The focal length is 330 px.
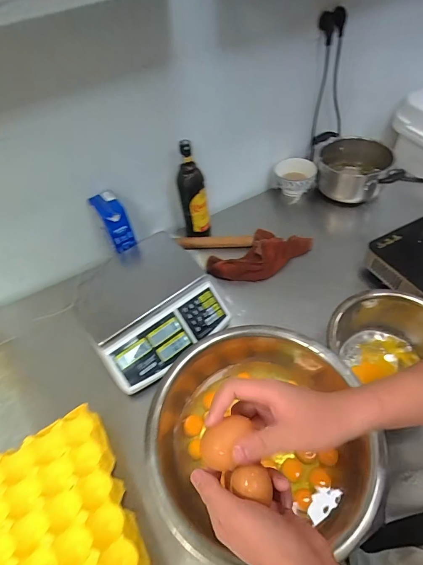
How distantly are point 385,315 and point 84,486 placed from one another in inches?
24.38

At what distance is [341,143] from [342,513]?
3.573 feet

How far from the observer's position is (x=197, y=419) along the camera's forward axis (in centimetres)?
61.5

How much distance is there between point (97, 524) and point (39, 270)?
0.716 metres

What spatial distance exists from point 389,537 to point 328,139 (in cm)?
113.8

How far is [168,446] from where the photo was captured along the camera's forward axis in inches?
22.95

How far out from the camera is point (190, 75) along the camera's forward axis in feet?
3.575

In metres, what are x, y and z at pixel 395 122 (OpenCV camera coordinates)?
(0.781, -0.676, 1.377)

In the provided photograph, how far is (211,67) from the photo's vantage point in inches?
41.82

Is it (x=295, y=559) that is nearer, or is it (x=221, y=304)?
(x=295, y=559)

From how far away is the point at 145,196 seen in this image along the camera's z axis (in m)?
0.969

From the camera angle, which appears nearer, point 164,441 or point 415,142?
point 164,441

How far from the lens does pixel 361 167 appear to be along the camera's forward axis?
1.200 meters

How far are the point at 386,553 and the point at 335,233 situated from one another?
2.808 ft

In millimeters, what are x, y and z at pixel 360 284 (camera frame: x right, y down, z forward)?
(381, 5, 833)

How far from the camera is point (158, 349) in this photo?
0.683 m

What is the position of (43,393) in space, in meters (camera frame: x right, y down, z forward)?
(-0.417, 0.275, 0.809)

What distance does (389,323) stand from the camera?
656 mm

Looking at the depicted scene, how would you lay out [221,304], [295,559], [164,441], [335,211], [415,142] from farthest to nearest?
1. [415,142]
2. [335,211]
3. [221,304]
4. [164,441]
5. [295,559]

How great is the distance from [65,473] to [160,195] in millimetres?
712

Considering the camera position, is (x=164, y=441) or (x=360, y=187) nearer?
(x=164, y=441)

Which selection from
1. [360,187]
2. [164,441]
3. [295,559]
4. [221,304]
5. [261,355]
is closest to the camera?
[295,559]

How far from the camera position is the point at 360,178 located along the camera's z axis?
92.6cm
